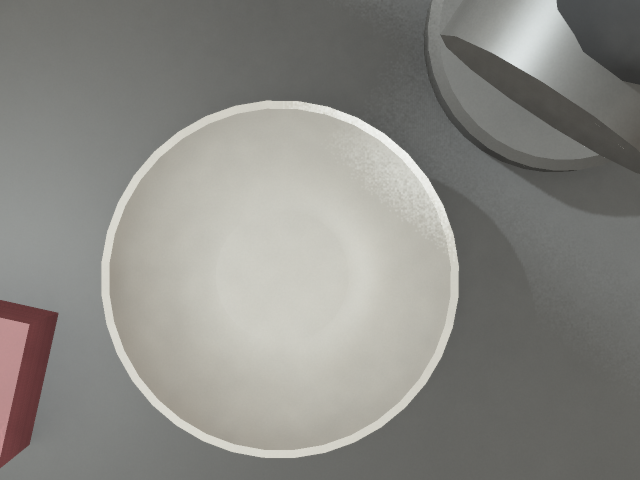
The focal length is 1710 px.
width of the bowl at (280, 279) (meters): 0.13
the bowl at (280, 279) distance from lens (meters): 0.67
